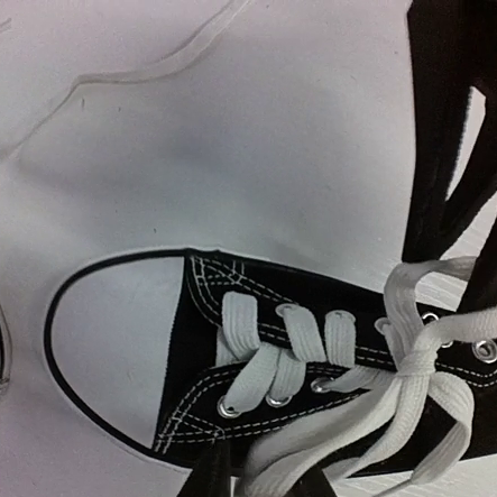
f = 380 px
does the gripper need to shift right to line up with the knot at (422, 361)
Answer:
Yep
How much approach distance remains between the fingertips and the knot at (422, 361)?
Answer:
0.014 m
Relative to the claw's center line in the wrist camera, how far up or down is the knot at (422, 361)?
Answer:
Up: 0.020 m
